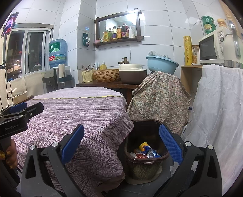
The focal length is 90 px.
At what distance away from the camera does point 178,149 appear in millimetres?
61

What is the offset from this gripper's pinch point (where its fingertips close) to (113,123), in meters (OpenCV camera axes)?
(-0.028, 0.044, 0.163)

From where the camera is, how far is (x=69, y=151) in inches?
2.58

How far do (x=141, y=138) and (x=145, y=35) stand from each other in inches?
47.36

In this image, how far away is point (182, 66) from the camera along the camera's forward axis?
92.0 centimetres

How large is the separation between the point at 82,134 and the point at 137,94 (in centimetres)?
76.1

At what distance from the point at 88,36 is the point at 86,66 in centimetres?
44.9

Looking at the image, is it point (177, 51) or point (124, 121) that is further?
point (177, 51)

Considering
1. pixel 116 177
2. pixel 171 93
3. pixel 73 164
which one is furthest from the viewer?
pixel 171 93

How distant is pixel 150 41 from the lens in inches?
40.28

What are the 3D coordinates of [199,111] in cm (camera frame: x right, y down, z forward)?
(44.3, 7.6, 39.2)

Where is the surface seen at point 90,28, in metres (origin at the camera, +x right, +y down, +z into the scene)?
(-0.487, -1.097, 1.105)

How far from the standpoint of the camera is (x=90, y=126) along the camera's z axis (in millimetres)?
254

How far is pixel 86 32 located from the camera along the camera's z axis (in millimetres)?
1058

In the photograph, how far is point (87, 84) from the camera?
3.302ft

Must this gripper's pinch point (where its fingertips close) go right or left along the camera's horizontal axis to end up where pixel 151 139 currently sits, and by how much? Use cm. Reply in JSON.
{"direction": "right", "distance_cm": 19.9}

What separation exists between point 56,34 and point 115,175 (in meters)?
1.861

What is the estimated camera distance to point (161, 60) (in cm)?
72.4

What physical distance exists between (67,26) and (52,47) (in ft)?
1.446

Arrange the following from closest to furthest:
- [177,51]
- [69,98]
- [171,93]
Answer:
[69,98], [171,93], [177,51]

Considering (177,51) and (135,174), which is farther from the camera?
(177,51)

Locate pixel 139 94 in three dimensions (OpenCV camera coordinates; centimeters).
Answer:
(15.8, -3.2, 82.0)

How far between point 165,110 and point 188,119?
26.9 centimetres

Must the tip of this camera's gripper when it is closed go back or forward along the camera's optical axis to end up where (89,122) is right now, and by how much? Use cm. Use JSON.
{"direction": "forward", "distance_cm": 14.8}

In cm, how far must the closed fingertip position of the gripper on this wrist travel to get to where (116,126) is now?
18.3

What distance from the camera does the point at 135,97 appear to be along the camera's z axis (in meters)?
0.848

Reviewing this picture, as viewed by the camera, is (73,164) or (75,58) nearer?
(73,164)
